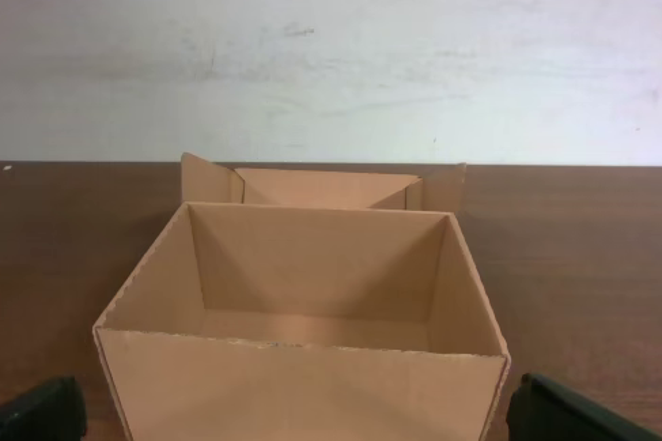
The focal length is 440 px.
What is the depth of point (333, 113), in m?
0.60
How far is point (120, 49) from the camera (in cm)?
56.4
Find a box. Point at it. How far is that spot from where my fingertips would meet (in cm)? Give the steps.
Where the fingertips would meet: pixel (300, 396), depth ≈ 9.5 cm
Box: pixel (317, 376), depth ≈ 21.0 cm
Ahead = object depth − fingertip depth = 21.0 − 9.5 = 11.5 cm
Right of the fingertips ≈ 0.7 cm
Down from the fingertips ≈ 3.1 cm
Straight-line distance = √(ahead² + right² + down²) = √(11.5² + 0.7² + 3.1²) = 11.9 cm
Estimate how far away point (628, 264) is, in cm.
42.1
